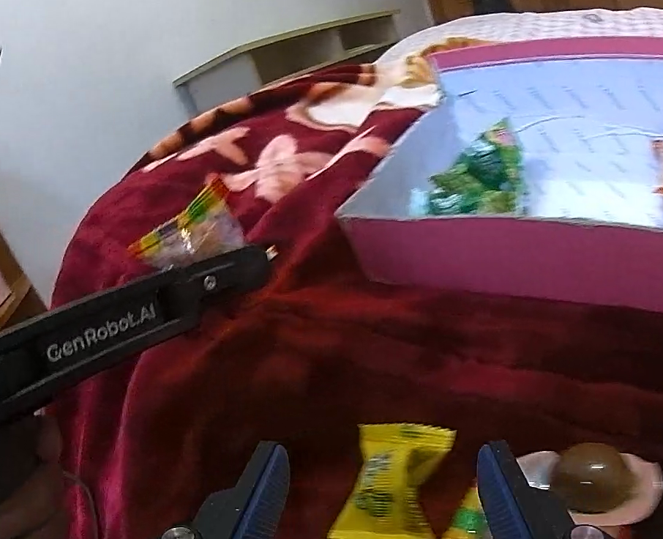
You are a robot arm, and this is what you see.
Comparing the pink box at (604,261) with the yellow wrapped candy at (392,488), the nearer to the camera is the yellow wrapped candy.
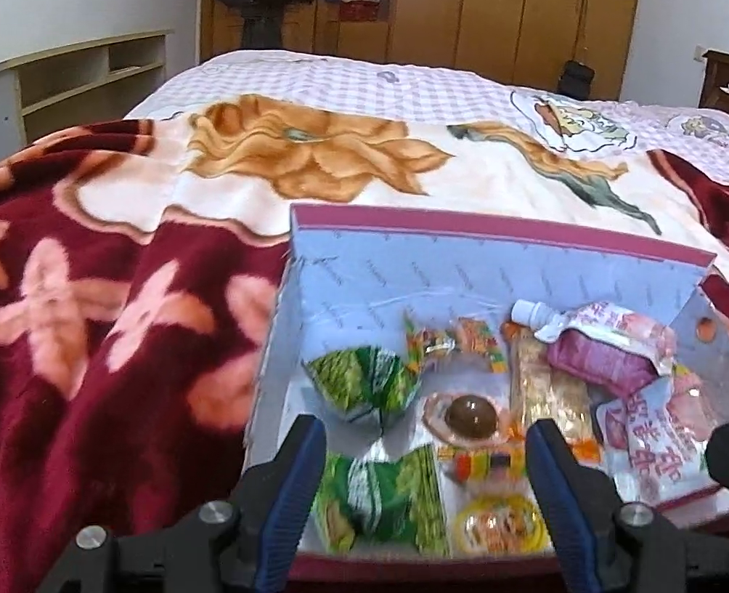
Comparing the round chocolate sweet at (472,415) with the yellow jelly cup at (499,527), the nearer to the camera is the yellow jelly cup.
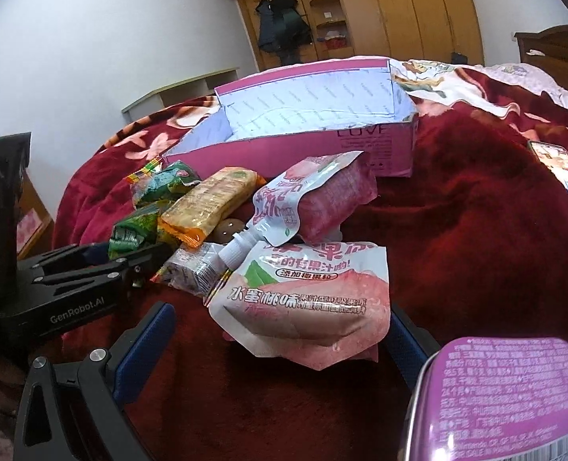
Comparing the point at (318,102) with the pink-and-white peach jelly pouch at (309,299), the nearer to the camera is the pink-and-white peach jelly pouch at (309,299).
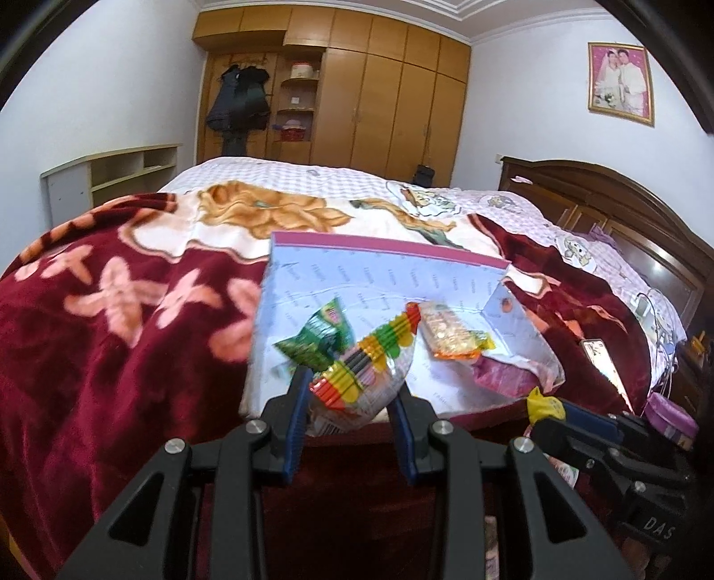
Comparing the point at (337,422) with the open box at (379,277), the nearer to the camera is the point at (337,422).
